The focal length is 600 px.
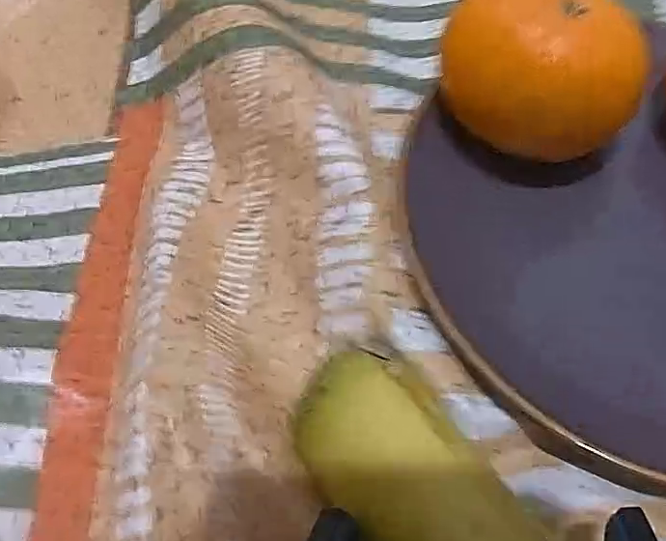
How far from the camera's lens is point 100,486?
0.14 meters

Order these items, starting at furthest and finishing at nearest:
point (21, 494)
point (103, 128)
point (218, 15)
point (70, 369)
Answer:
1. point (103, 128)
2. point (218, 15)
3. point (70, 369)
4. point (21, 494)

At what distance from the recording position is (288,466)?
5.34 inches

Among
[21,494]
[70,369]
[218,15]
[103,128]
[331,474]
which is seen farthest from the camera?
[103,128]

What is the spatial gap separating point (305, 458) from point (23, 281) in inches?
4.80

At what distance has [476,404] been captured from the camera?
0.14 meters

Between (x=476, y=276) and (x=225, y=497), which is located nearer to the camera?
(x=225, y=497)

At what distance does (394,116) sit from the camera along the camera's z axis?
0.20 m

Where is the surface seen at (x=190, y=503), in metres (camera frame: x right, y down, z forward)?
(-0.037, 0.053, 0.133)

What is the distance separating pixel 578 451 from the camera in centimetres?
12.7

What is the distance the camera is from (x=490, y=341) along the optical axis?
0.476 ft

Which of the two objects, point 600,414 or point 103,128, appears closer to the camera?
point 600,414

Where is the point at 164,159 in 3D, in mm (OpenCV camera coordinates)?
(-63, -41, 211)

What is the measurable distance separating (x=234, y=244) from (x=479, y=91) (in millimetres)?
86

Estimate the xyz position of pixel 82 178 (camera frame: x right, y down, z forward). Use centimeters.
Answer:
(-9.9, -3.8, 21.6)

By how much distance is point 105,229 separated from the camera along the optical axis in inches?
7.85

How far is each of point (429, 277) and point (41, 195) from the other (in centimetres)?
15.5

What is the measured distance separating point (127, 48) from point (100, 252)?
0.10 m

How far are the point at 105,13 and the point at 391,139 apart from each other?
165mm

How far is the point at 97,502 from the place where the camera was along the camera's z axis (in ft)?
0.46

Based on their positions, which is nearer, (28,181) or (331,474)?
(331,474)

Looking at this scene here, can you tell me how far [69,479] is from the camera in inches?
5.76

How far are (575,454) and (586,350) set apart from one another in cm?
2.9
